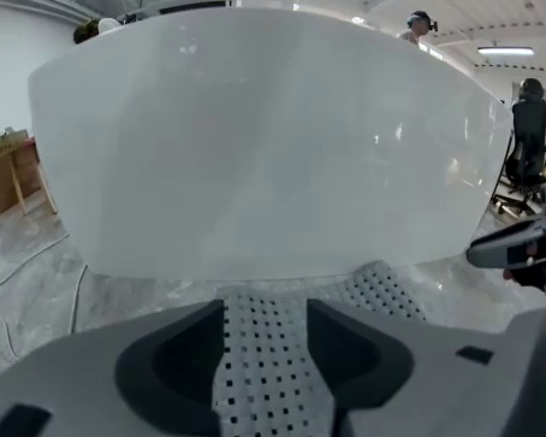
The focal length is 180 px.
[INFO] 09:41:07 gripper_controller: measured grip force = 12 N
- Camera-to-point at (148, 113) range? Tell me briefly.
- It's roughly 23.2 cm from the lens.
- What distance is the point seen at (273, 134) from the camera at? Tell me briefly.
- It's about 27.9 cm away.
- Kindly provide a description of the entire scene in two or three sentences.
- A gripper with two black jaws is positioned over a pale, spotted sheet of material in front of a large, glossy white surface. The surroundings are a bright indoor space with a grey floor, on which cables lie to the left, and a black office chair stands to the right. A person wearing a cap is partly visible beyond the top of the white surface.
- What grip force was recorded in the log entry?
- The recorded grip force was 12 N.
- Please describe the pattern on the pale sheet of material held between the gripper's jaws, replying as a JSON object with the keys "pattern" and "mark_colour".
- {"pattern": "rows of small, regularly spaced square-like marks or holes", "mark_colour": "black"}
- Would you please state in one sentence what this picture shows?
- The picture shows a wide-angle view from a gripper facing a large, glossy white object in a bright indoor workspace.
